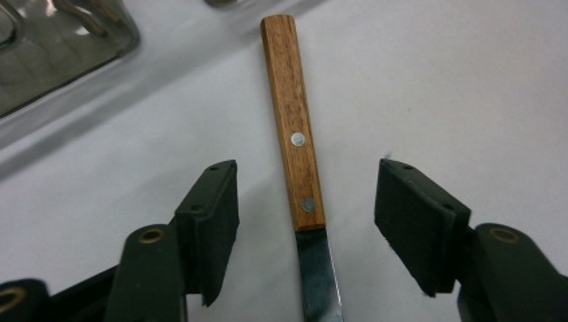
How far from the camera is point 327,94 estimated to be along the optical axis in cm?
14.2

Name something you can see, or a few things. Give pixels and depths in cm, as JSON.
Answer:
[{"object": "steel blade", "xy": [318, 275], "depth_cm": 11.5}, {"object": "wooden handle", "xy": [292, 121], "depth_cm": 12.5}]

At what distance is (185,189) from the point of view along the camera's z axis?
12.3 centimetres

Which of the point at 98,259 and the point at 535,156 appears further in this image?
the point at 535,156

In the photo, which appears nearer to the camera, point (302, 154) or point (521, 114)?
point (302, 154)

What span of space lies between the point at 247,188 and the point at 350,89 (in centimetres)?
7.0

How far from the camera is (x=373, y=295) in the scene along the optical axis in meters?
0.118

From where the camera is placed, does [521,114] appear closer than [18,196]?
No

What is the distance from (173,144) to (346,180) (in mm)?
78

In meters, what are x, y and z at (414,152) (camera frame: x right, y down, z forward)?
(0.062, -0.004, 0.137)

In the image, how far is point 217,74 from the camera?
13.9 cm

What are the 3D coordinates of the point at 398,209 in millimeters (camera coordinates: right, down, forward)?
(33, 14, 84)

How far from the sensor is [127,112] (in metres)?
0.130

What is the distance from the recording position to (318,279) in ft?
0.375

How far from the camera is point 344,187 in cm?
12.9

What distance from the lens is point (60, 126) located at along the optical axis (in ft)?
0.411

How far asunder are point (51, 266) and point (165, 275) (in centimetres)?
8.9

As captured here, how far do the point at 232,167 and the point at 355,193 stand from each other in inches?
2.41
